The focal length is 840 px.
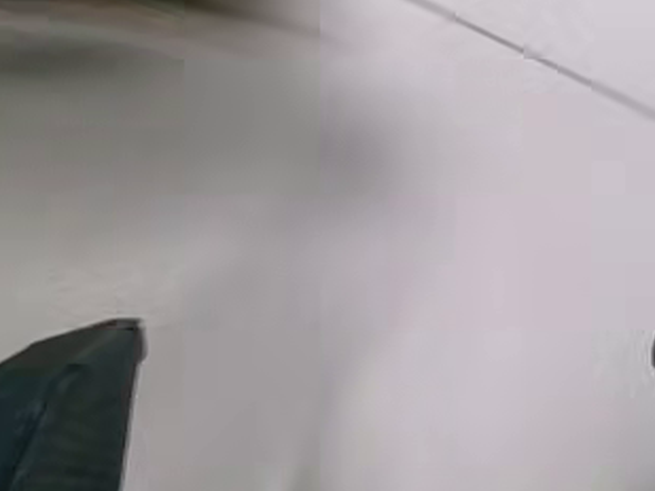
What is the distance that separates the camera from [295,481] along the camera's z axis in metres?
0.15

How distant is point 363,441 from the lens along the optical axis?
16.1 cm

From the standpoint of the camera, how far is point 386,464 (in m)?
0.16

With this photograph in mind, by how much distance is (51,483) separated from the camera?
0.07m

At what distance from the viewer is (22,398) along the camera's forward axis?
70mm

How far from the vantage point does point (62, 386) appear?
0.07 metres

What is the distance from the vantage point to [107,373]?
84 mm

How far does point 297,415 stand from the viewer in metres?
0.16
